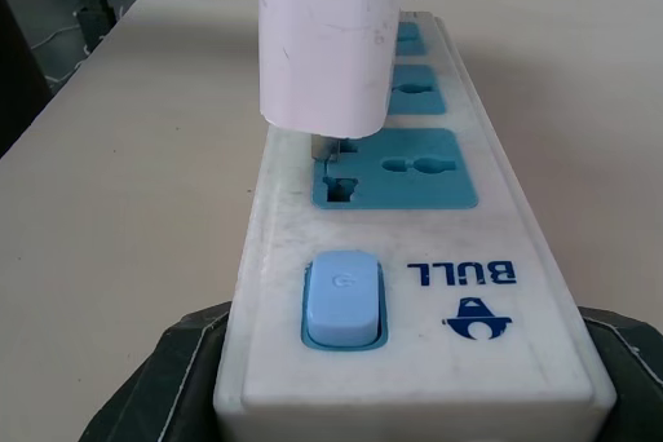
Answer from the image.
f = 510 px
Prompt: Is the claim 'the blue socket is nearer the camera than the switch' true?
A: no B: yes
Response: A

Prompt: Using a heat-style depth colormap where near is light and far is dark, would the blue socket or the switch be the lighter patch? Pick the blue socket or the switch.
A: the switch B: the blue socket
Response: A

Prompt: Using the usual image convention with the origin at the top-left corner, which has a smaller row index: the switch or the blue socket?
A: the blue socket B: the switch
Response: A

